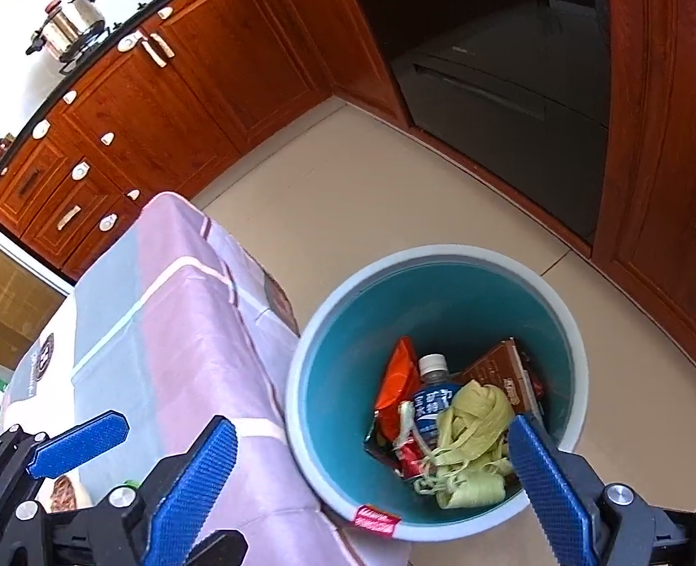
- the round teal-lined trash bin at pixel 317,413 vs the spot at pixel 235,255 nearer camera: The round teal-lined trash bin at pixel 317,413.
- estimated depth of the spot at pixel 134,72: 938 mm.
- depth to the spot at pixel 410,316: 382 mm.
